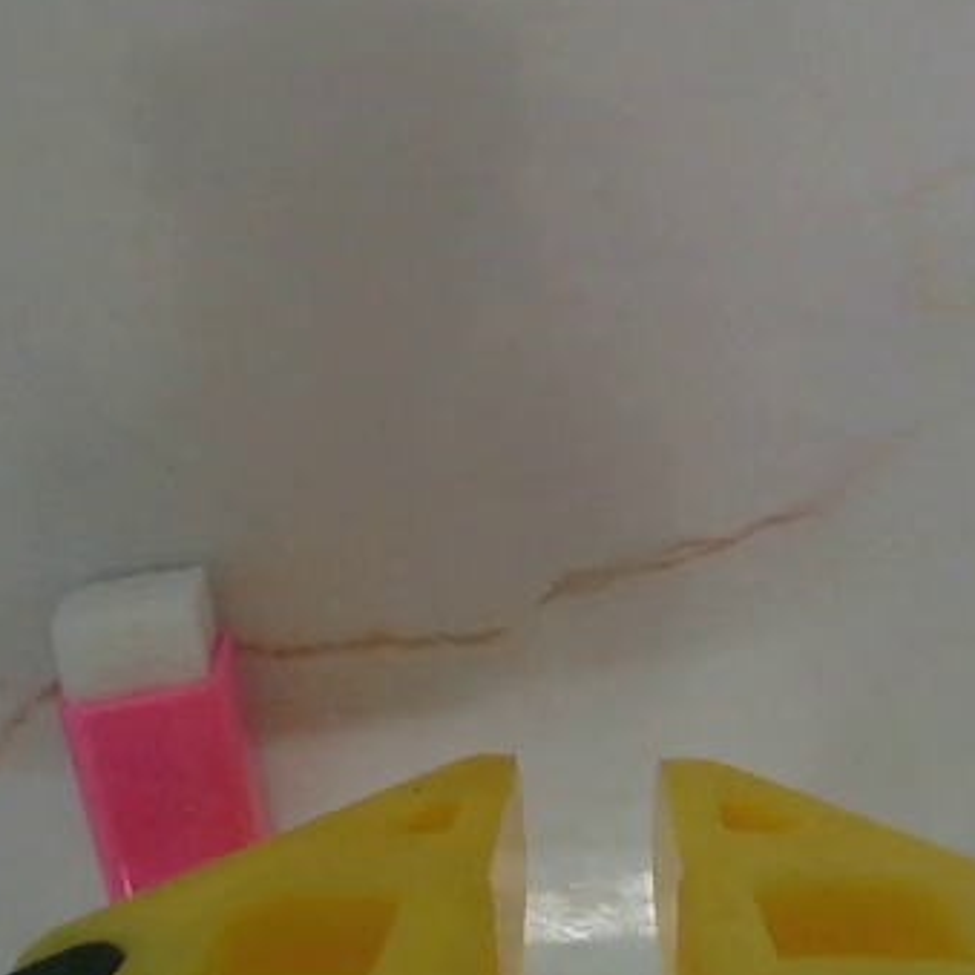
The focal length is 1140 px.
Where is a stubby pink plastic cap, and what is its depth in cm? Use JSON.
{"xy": [168, 743], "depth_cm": 8.8}
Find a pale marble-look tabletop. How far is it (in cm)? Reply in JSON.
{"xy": [944, 142], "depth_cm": 10.2}
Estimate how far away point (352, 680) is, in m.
0.101
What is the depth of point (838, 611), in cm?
11.0
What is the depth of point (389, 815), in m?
0.080
